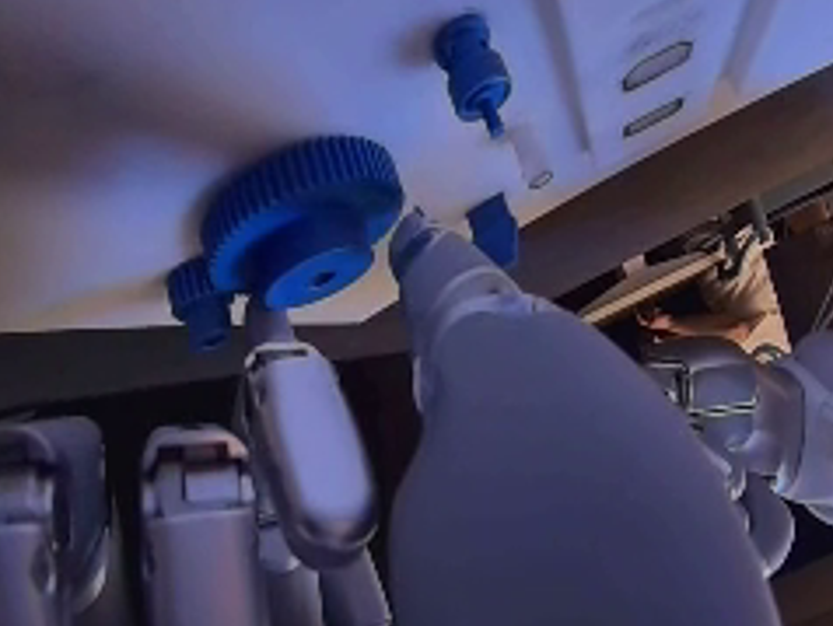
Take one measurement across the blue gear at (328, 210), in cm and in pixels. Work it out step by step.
Actual size: about 5.4 cm
Opposite edges: (211, 269), (396, 177)
Apparent size = sqrt((396 - 211)^2 + (269 - 177)^2) = 207 px
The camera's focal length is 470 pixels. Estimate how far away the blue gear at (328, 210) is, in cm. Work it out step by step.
Distance = focal length * actual size / apparent size = 470 * 5.4 / 207 = 12.3 cm
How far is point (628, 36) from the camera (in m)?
0.099
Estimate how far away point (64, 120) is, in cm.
6.8
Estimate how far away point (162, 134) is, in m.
0.086
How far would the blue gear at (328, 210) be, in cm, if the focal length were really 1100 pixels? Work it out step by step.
Distance = focal length * actual size / apparent size = 1100 * 5.4 / 207 = 28.7 cm
